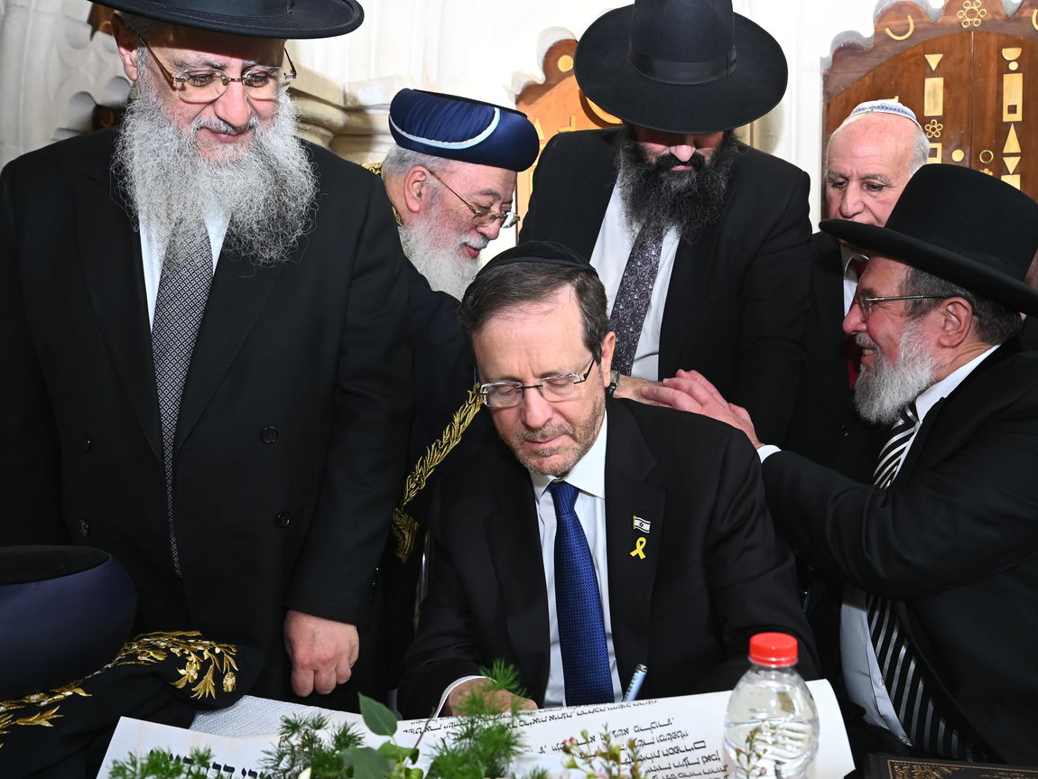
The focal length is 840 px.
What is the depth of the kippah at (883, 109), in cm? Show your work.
Edges: (849, 113), (919, 122)
True size ≈ 12.2 cm
Size in the image = √((919 - 849)² + (122 - 113)²) = 71 px
Depth = focal length × true size / size in the image = 840 × 12.2 / 71 = 144.3 cm
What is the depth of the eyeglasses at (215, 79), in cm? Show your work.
Edges: (155, 64), (297, 75)
True size ≈ 17.3 cm
Size in the image = √((297 - 155)² + (75 - 64)²) = 142 px
Depth = focal length × true size / size in the image = 840 × 17.3 / 142 = 102.3 cm
